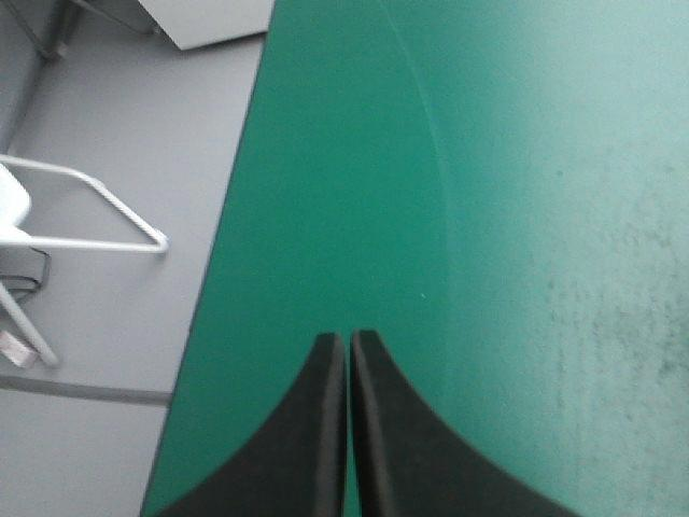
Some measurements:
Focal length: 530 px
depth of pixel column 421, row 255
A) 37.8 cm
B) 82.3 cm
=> A
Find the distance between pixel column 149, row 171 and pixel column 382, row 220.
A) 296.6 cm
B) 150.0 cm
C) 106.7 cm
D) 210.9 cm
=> B
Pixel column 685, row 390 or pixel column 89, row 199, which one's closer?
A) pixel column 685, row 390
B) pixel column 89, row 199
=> A
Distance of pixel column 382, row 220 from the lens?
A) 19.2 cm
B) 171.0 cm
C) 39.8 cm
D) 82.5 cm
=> C
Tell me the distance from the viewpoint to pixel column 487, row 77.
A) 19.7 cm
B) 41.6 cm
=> B
